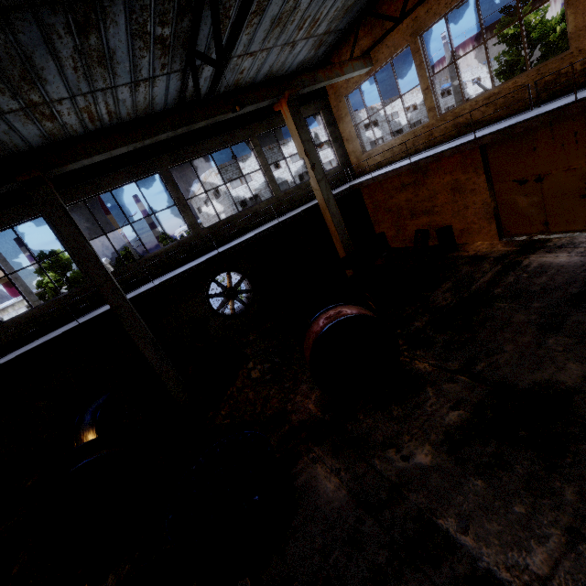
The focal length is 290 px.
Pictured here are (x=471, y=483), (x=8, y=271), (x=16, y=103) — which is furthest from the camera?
(x=8, y=271)

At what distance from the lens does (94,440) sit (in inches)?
244

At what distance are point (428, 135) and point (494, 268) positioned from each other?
5.71 metres

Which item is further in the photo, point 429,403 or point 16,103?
point 16,103

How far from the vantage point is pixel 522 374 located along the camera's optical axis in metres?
5.59

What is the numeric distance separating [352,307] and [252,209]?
8097 millimetres

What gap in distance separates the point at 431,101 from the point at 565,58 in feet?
12.3

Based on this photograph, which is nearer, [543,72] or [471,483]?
[471,483]

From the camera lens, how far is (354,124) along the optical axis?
13.8 meters

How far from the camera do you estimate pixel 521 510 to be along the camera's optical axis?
3820 millimetres

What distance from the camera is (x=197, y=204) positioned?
156ft

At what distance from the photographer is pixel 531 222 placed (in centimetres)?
1020

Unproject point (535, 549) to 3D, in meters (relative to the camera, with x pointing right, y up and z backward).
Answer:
(2.85, -3.02, -3.45)

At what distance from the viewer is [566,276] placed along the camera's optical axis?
25.0 ft

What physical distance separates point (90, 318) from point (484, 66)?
7365 centimetres

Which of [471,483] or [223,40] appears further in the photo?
[223,40]

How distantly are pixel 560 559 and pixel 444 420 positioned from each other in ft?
7.33

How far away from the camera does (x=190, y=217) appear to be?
469 inches

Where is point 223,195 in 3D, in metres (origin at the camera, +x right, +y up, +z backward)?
(-8.27, 11.66, -35.03)

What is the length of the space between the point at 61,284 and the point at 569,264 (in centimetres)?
3042

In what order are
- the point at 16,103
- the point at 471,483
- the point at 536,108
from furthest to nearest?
the point at 536,108
the point at 16,103
the point at 471,483

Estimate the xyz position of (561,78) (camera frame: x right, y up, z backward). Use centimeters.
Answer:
(705, 563, -768)

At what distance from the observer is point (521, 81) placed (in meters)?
8.34
